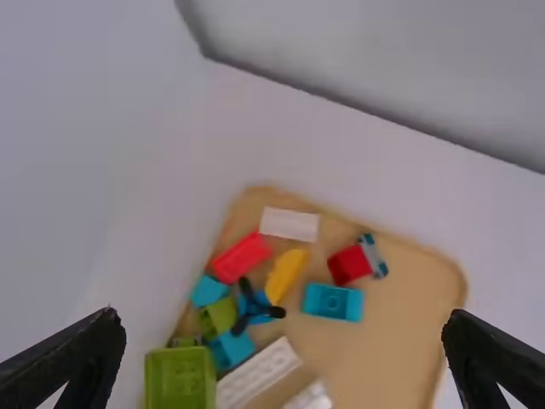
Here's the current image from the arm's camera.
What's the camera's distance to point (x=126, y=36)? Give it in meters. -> 0.325 m.
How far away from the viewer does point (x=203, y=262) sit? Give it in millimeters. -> 391 mm.
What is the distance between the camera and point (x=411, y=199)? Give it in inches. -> 14.9 in.
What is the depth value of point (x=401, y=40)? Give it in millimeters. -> 306 mm.
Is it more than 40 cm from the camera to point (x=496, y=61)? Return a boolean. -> False
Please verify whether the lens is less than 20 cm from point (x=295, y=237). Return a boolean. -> False
